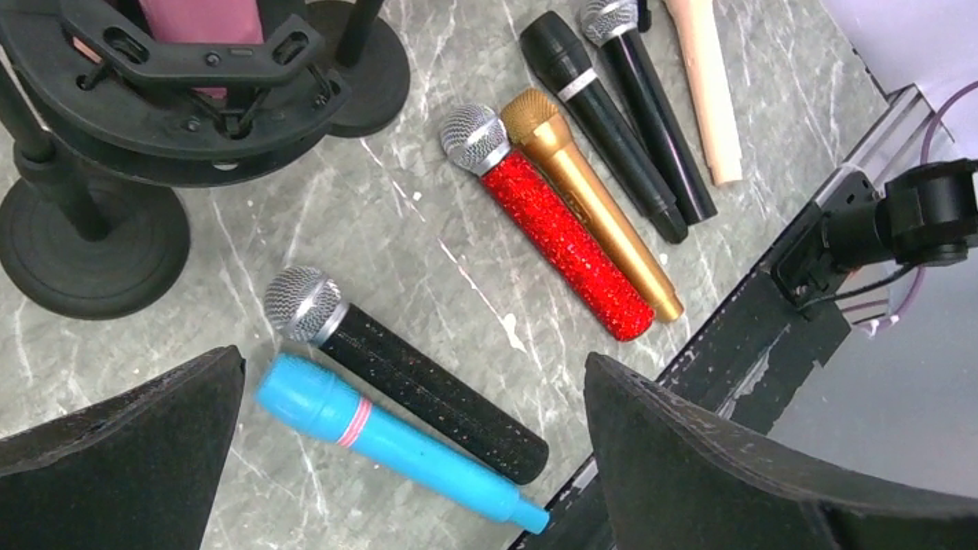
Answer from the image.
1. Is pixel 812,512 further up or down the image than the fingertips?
Down.
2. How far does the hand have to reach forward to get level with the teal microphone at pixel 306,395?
108mm.
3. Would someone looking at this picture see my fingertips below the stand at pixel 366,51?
Yes.
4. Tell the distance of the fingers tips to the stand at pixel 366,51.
380mm.
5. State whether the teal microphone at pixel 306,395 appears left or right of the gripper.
Left.
